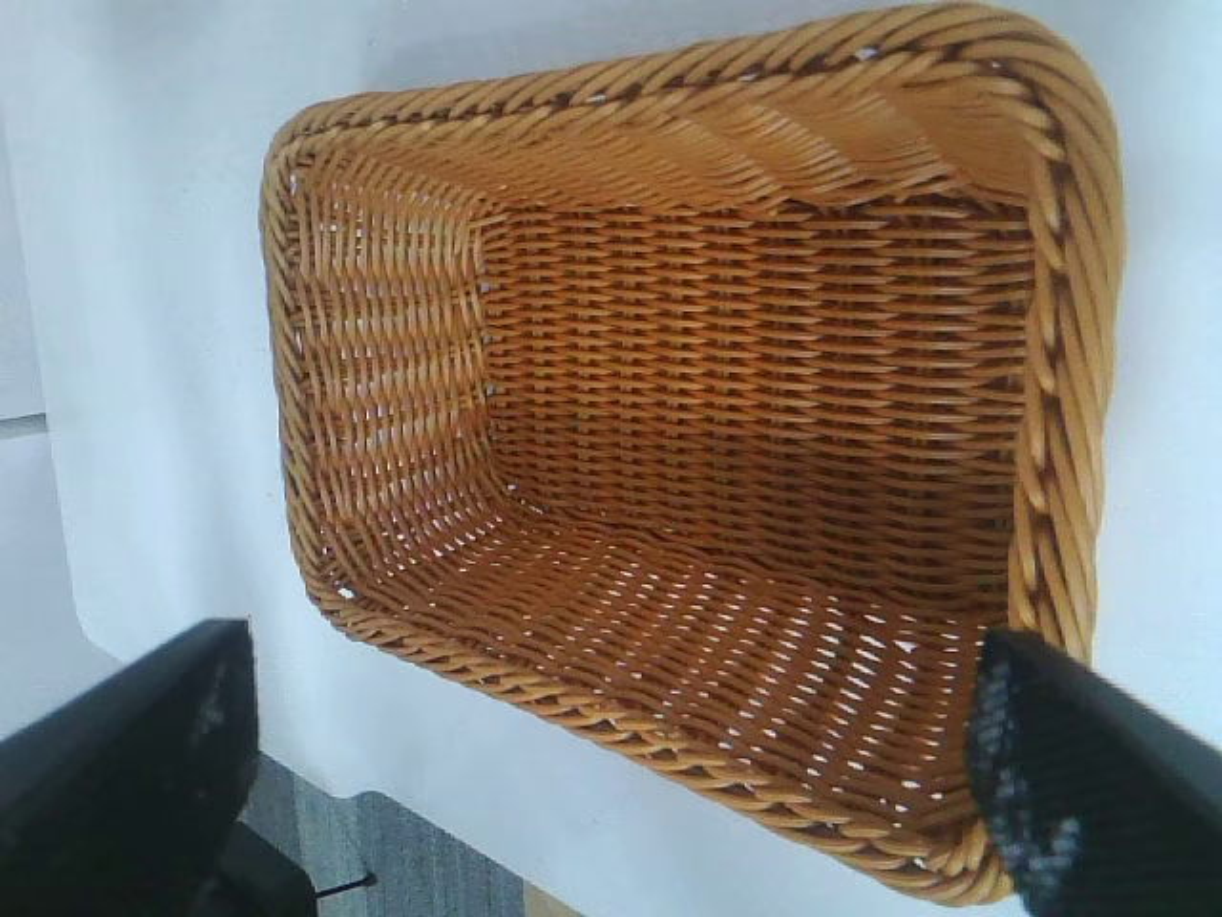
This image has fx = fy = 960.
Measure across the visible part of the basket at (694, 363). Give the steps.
True size ~ 18.6 cm
Opposite edges: (677, 53), (746, 812)
Size in pixels = sqrt((746 - 677)**2 + (812 - 53)**2) = 762 px
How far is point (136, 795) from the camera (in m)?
0.092
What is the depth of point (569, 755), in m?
0.435
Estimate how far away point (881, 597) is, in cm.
30.6
